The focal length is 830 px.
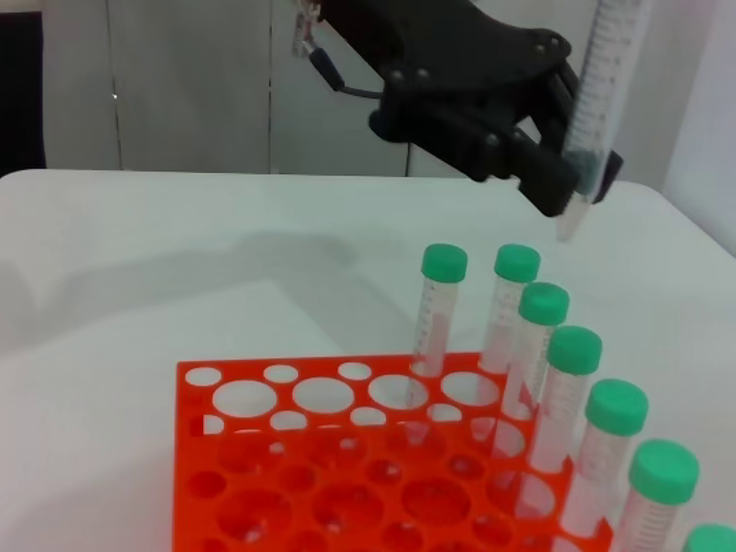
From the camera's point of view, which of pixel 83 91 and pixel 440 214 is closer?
pixel 440 214

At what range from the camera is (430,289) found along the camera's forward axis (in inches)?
15.30

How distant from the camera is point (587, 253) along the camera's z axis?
670mm

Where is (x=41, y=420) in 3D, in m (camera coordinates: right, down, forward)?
(-0.169, 0.075, 0.440)

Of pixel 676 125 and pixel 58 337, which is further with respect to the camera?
pixel 676 125

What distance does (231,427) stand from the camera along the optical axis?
0.37 metres

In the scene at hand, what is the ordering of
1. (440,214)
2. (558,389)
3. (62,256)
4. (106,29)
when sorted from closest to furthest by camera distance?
(558,389) < (62,256) < (440,214) < (106,29)

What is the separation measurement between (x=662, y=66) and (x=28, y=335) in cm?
63.7

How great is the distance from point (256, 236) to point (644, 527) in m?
0.42

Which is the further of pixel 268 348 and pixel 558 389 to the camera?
pixel 268 348

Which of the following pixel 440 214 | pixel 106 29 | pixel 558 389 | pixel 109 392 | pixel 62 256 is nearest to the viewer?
pixel 558 389

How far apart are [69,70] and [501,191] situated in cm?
129.8

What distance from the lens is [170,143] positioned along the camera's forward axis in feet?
6.12

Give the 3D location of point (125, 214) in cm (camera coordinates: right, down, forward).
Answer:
(-18.6, -4.7, 65.1)

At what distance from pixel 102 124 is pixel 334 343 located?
1.47 meters

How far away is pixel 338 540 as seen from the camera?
1.051ft

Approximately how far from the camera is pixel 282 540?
318 millimetres

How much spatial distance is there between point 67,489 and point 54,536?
0.03 meters

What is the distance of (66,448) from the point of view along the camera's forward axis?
1.391 feet

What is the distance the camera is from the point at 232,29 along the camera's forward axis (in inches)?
67.07

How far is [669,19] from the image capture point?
2.696 ft

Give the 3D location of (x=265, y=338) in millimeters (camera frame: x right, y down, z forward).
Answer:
(-64, 39, 524)

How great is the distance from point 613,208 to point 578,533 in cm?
48.2
